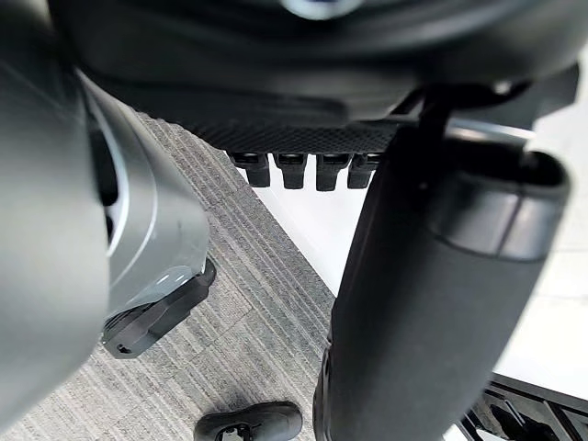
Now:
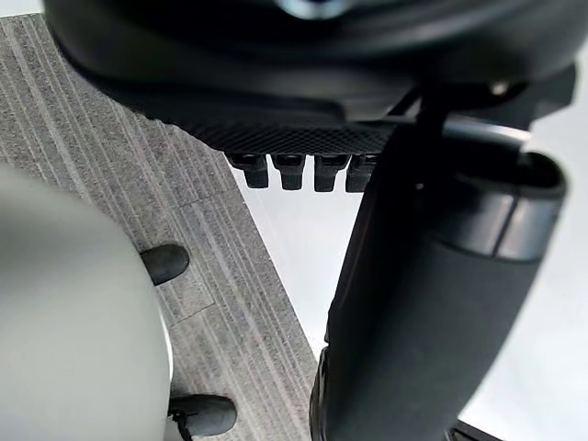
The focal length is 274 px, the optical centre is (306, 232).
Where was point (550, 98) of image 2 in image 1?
on the gripper
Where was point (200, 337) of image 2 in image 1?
[247, 346]
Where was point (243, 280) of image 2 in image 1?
[276, 279]
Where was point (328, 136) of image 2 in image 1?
on the gripper
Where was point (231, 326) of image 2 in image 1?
[275, 328]
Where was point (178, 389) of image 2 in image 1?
[237, 402]
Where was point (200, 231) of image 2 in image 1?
[220, 239]
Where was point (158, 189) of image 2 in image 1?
hidden
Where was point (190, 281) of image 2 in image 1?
[223, 291]
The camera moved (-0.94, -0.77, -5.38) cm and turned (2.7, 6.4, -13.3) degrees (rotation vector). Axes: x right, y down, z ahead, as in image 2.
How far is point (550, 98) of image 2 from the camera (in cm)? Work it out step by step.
Match in image 1: it moves with the camera, so can't triangulate
Depth ≈ 5.6 cm
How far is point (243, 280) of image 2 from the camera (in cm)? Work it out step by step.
Match in image 1: (276, 279)
Lens distortion: small
Corrected for the turn = (276, 279) rotated by (-2.7, -6.4, 13.3) degrees = (232, 281)
Disparity in x = 232 − 243 = -11 px
Pixels from centre = 232 − 306 = -74 px
Depth = (focal length × move right − pixels from centre × move ahead) / disparity = (274 × (-0.94) − (-74) × (-5.38)) / (-11) = (-257.56 − 398.12) / (-11) = -655.68 / (-11) = 59.6 cm
